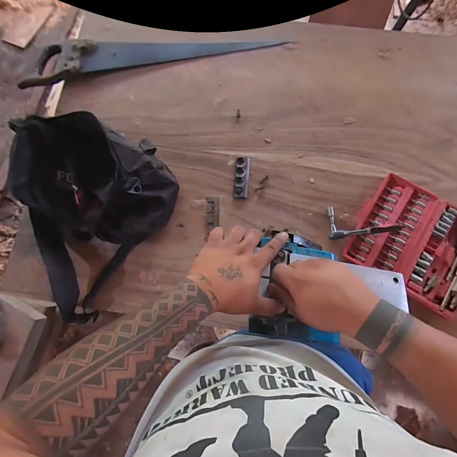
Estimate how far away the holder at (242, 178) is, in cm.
64.2
